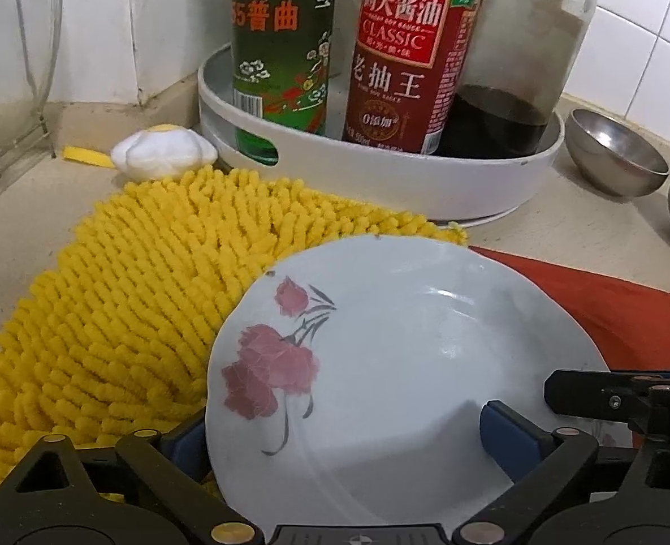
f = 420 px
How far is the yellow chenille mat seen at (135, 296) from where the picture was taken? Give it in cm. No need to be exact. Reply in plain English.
The depth of the yellow chenille mat seen at (135, 296) is 20cm.
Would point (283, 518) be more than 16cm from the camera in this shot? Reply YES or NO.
NO.
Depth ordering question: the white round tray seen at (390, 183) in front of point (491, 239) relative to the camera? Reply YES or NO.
YES.
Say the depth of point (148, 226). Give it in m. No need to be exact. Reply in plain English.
The distance between the lens and point (148, 226) is 0.23m.
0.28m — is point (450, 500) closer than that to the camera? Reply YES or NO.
YES.
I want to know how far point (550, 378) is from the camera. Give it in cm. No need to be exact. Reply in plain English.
Point (550, 378) lies at roughly 15cm from the camera.
